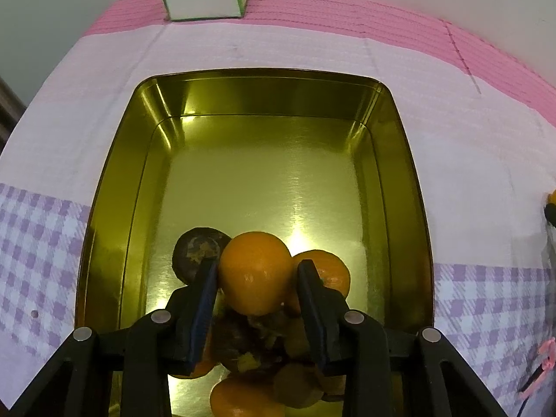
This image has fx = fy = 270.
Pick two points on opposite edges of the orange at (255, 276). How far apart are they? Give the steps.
Physical size ~ 3.8 cm
Opposite edges: (255, 231), (255, 315)
Size in the image = 315 - 231 = 84 px
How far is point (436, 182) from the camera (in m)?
0.18
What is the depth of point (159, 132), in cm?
19.6
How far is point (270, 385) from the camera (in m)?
0.11
